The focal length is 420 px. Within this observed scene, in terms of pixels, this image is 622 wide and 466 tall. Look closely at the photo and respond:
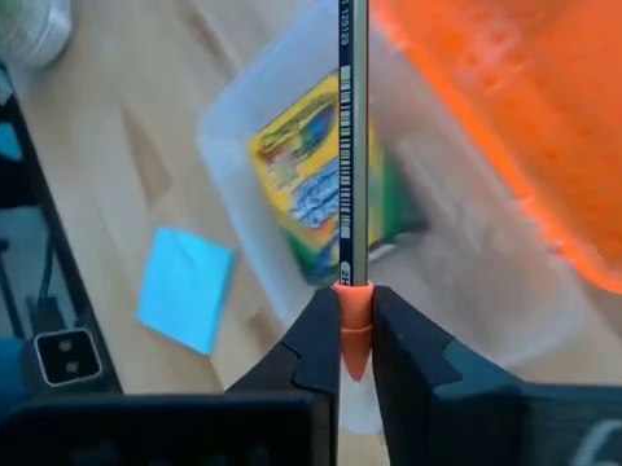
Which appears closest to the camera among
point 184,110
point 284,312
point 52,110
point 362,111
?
point 362,111

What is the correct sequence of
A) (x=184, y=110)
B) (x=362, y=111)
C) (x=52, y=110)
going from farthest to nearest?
(x=52, y=110) → (x=184, y=110) → (x=362, y=111)

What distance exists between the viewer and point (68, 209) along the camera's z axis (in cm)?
39.0

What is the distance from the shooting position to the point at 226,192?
11.18 inches

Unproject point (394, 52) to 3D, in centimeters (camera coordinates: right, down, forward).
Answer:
(4.8, -10.4, 24.1)

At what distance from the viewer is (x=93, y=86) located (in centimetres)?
38.8

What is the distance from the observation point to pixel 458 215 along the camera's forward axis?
220 mm

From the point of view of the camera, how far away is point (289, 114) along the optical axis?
0.247 metres

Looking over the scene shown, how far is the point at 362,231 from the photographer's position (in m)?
0.101

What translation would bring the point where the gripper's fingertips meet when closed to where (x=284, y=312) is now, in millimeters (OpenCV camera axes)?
(-28, 30, 151)

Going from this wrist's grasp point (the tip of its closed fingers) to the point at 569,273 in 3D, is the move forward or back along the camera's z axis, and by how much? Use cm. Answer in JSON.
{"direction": "forward", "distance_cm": 7.2}

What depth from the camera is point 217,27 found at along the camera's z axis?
1.064 ft

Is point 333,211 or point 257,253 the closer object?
point 333,211

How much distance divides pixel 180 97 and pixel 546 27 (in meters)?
0.255

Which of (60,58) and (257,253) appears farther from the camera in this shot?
(60,58)

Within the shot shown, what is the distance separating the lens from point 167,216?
32.8 centimetres

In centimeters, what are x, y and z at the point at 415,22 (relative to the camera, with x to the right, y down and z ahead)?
(6.1, -12.3, 24.4)

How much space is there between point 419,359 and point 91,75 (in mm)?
428

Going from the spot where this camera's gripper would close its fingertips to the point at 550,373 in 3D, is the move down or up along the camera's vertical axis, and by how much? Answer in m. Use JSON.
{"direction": "down", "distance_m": 0.049}

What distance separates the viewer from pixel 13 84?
17.93 inches

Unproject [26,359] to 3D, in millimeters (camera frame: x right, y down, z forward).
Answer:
(-209, 93, 307)

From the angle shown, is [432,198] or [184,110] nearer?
[432,198]

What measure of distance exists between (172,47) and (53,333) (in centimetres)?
24.5

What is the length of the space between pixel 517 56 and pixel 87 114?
36.0cm

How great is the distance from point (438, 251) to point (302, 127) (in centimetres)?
10.3

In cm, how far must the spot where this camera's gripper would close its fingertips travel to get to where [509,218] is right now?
13.5

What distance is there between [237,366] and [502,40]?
0.247 metres
